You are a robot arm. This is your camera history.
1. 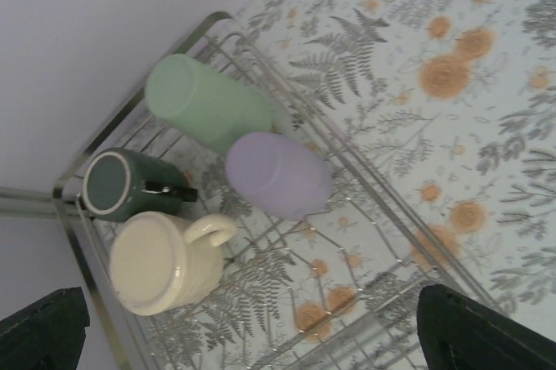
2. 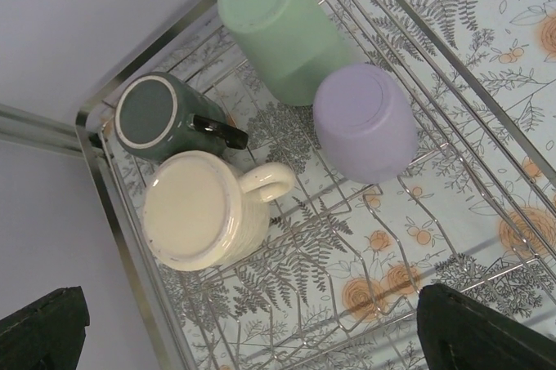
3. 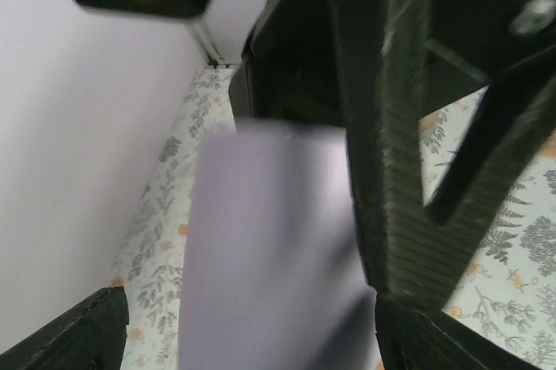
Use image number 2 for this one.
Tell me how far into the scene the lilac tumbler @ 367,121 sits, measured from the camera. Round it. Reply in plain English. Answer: I'd estimate 9 in.
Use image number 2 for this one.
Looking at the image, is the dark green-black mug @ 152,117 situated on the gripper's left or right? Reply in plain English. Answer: From what I can see, left.
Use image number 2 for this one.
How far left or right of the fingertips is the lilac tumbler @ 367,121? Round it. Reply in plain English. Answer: 3 in to the right, roughly.
